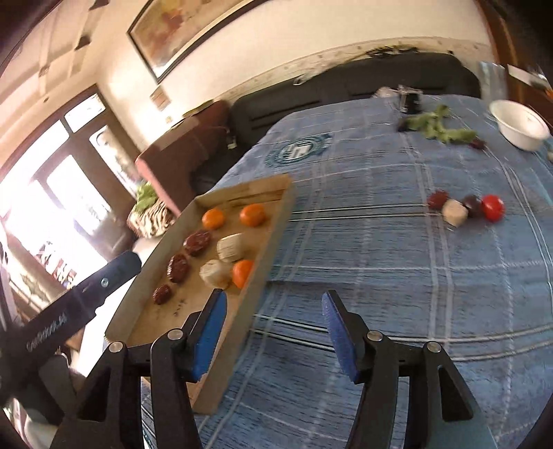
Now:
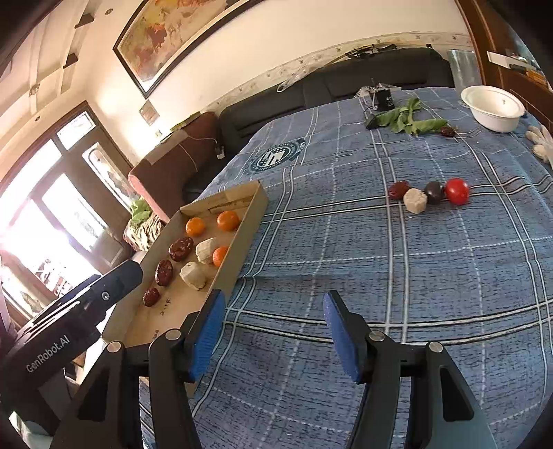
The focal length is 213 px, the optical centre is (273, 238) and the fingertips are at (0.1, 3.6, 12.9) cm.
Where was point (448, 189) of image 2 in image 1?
[485, 204]
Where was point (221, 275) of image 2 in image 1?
[251, 277]
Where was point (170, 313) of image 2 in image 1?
[183, 314]
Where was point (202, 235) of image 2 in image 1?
[221, 229]
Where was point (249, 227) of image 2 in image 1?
[280, 225]
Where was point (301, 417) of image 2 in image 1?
[342, 435]
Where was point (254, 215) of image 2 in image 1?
[285, 212]
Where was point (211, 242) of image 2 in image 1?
[236, 238]
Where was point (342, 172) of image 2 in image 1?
[377, 174]
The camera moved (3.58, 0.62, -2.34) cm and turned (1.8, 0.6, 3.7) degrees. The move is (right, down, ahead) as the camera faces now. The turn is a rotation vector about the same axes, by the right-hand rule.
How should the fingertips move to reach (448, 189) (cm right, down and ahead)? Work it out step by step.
Same point in image 1: (485, 204)
Lens distortion: too large to triangulate
Depth: about 16.6 cm
Right of the camera: about 18.9 cm
Down from the camera: about -5.3 cm
From the fingertips = (right, down, depth) - fingertips = (18.9, -5.3, 16.6) - (0.1, 3.6, 12.9) = (18.8, -8.9, 3.7) cm
If I closed now, would that point be between the fingertips? no
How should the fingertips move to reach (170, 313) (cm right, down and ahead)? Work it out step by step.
Same point in image 1: (183, 314)
Lens distortion: too large to triangulate
Depth: about 24.5 cm
Right of the camera: about -13.6 cm
Down from the camera: about 9.9 cm
From the fingertips = (right, down, depth) - fingertips = (-13.6, 9.9, 24.5) - (0.1, 3.6, 12.9) = (-13.7, 6.3, 11.6) cm
If I closed now, would that point be between the fingertips? no
